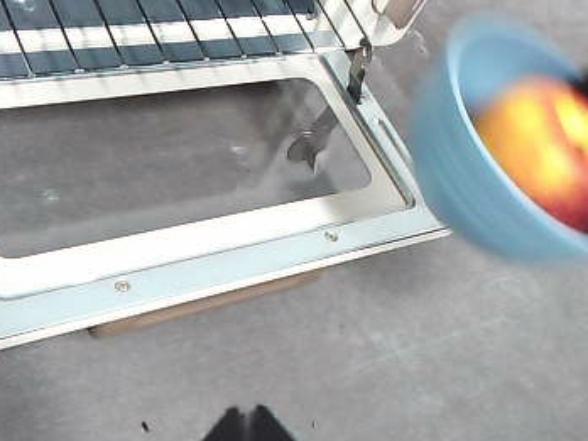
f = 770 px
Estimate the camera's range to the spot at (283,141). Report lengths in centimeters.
50.9 cm.

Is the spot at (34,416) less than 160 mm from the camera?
Nope.

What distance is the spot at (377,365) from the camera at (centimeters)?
43.5 cm.

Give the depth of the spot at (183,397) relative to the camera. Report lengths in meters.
0.378 m.

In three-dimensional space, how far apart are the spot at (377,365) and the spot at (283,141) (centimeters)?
16.3 cm.

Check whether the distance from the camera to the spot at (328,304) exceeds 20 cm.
Yep.

